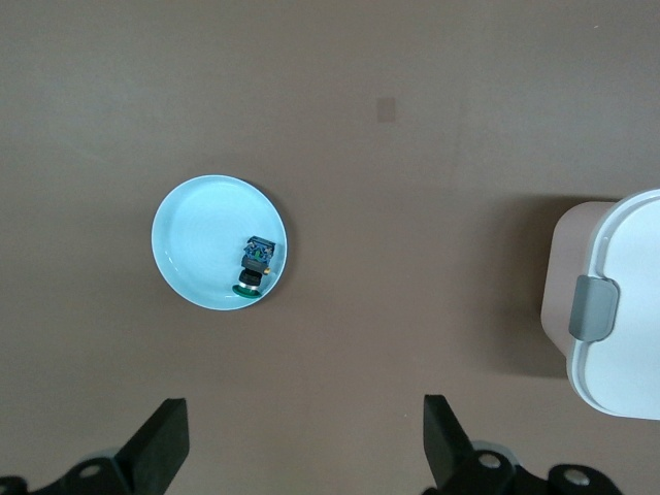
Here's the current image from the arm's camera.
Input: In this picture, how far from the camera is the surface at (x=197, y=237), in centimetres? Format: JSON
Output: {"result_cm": 55.2}
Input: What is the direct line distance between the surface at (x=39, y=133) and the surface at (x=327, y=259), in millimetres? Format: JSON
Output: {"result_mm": 425}
